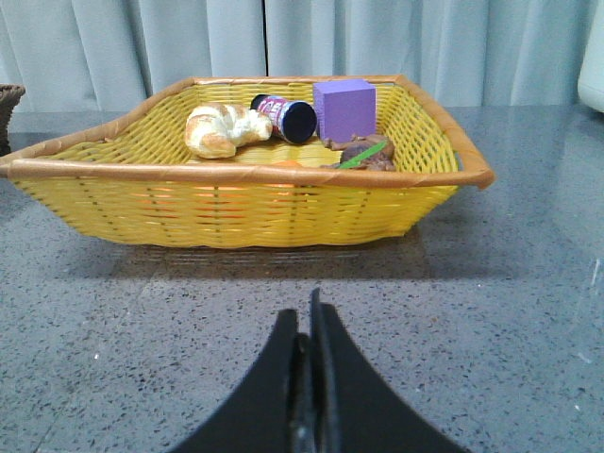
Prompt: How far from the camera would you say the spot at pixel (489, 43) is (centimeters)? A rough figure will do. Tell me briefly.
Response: Depth: 69 cm.

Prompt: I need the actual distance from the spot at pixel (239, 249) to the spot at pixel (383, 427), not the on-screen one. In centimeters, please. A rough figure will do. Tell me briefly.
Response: About 27 cm.

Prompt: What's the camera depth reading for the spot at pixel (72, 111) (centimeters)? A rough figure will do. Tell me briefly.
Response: Approximately 77 cm.

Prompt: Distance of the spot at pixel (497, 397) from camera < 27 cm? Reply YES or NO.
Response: YES

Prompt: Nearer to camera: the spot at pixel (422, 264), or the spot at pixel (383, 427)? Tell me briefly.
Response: The closer one is the spot at pixel (383, 427).

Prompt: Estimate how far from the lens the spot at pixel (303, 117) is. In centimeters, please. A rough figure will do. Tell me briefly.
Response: 52 cm or so.

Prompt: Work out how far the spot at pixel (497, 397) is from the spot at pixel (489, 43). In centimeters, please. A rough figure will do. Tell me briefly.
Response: The distance is about 61 cm.

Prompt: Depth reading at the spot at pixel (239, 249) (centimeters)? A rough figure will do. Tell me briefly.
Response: 33 cm, roughly.

